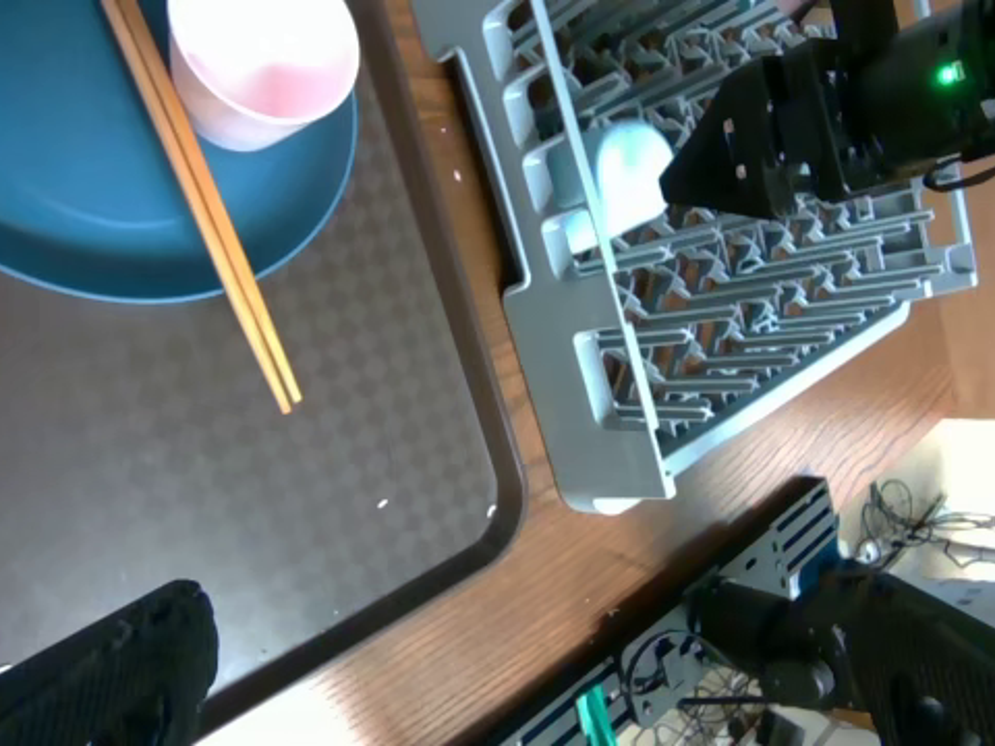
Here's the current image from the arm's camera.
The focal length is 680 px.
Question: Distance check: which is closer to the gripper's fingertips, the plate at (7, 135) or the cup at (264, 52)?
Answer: cup

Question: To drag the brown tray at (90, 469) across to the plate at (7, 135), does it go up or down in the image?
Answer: up

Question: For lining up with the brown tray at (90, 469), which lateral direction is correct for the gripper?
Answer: left

